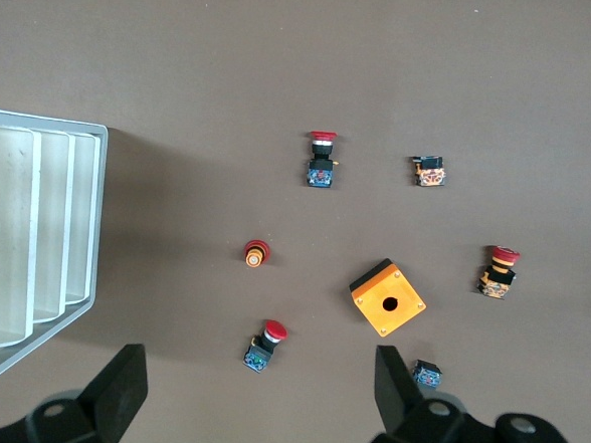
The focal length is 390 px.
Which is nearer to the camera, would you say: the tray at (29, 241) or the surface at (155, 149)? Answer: The tray at (29, 241)
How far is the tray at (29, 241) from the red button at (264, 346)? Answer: 35.5 centimeters
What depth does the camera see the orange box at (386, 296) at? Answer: 54.8 centimeters
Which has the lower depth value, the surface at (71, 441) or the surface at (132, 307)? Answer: The surface at (71, 441)
